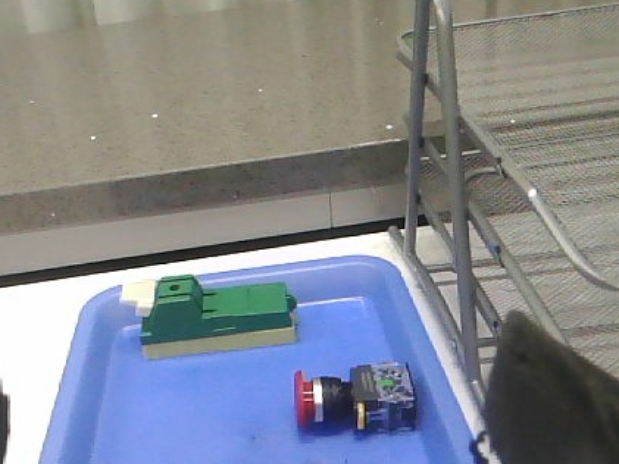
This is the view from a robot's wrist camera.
Query: Which one is closer up, the spot at pixel [519, 146] or the spot at pixel [371, 150]?
Result: The spot at pixel [519, 146]
Query: How far away from the viewer does the spot at pixel [366, 245] sit? Report lengths in meters. No need to be exact.
Result: Around 0.67 meters
Query: which is deeper the spot at pixel [603, 413] or the spot at pixel [247, 174]
Result: The spot at pixel [247, 174]
Query: How far from the camera would you say the spot at pixel [169, 16] is? Report lengths in meters. No need to be exact.
Result: Around 1.17 meters
Query: How far does the spot at pixel [322, 200] lie from the point of view of this shot? Report lengths in meters. No need to be exact.
Result: Around 0.68 meters
Query: Not the pixel distance, the real one: how far is the spot at pixel [169, 16] from the spot at pixel [322, 200]? Report lengths in meters. No need to be exact.
Result: Around 0.64 meters
